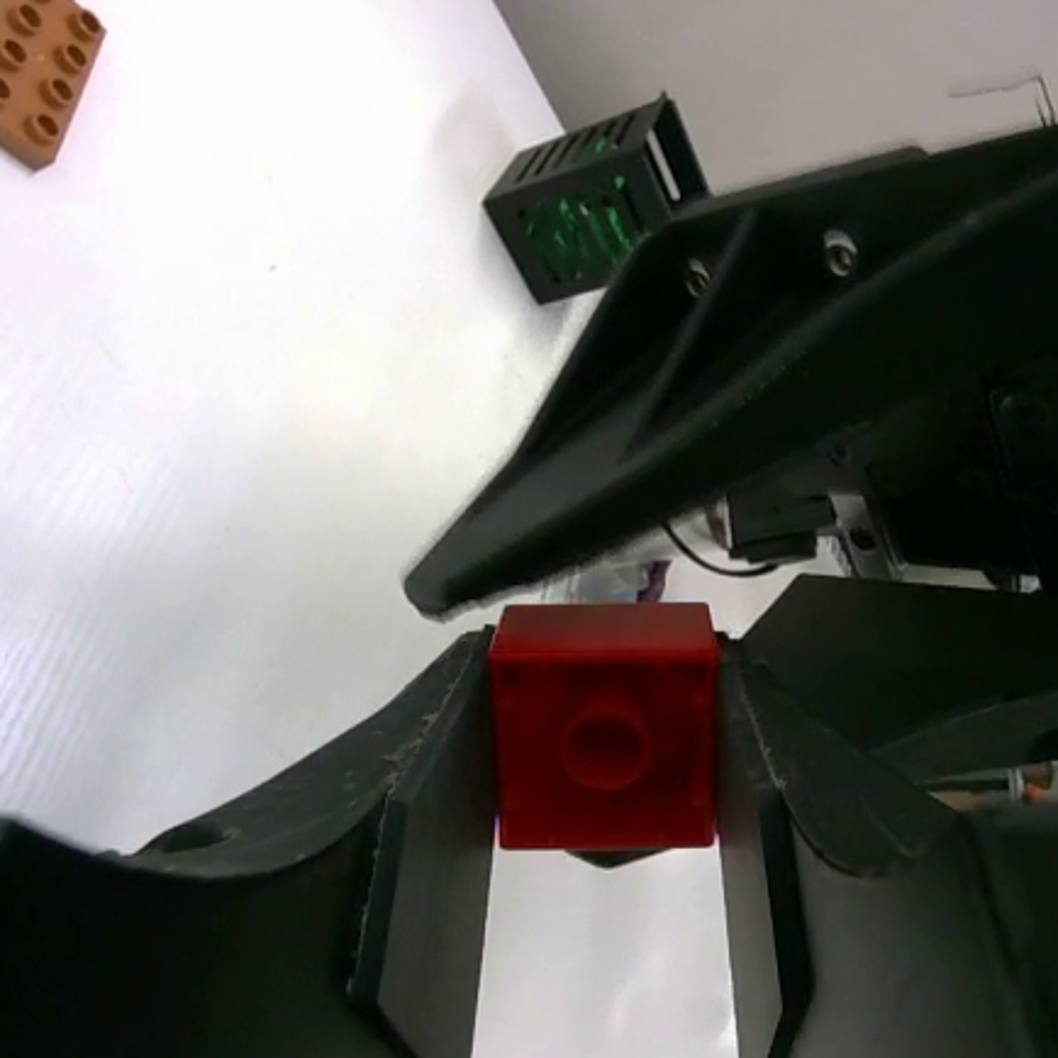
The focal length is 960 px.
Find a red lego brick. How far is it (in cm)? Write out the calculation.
Pixel: (605, 688)
Edges: (604, 605), (604, 849)
Apparent size = 849 − 605 = 244 px
Actual size ≈ 3.5 cm
Distance = focal length × actual size ÷ apparent size = 960 × 3.5 ÷ 244 = 13.8 cm
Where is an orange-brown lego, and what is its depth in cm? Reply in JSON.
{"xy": [25, 62], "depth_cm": 30.7}
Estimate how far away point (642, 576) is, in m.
0.62
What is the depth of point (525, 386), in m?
0.58
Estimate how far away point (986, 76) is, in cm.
67.9
